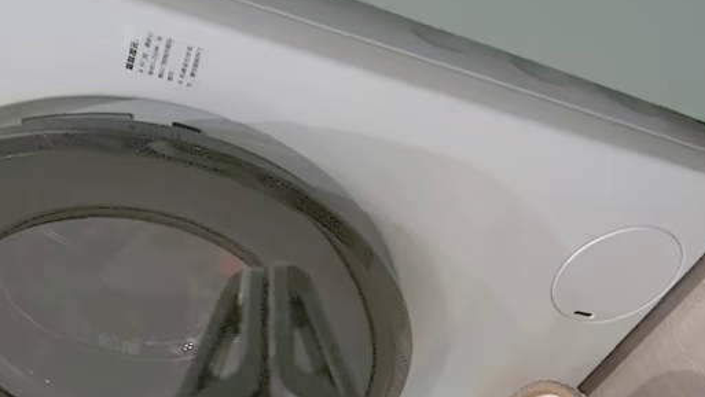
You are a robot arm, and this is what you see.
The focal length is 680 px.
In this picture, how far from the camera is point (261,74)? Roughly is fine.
Depth: 438 mm.

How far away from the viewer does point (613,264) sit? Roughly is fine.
I'd say 600 mm.

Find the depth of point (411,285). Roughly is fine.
Roughly 581 mm from the viewpoint.

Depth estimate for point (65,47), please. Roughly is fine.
Estimated at 404 mm.

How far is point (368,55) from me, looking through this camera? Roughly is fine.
It's about 453 mm away.

